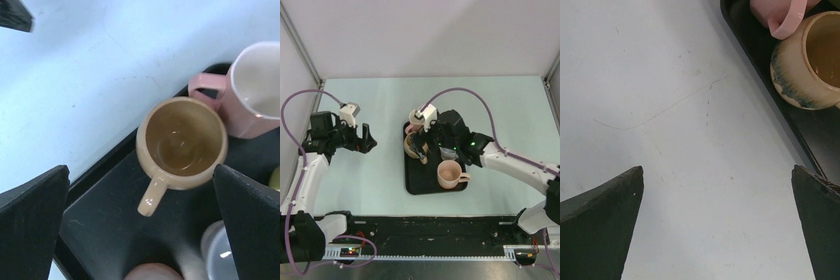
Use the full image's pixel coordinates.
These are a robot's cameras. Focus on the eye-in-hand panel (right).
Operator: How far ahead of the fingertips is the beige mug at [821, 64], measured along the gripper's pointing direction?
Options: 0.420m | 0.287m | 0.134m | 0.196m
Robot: 0.196m
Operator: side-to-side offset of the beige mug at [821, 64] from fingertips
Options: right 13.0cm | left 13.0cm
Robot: right 13.0cm
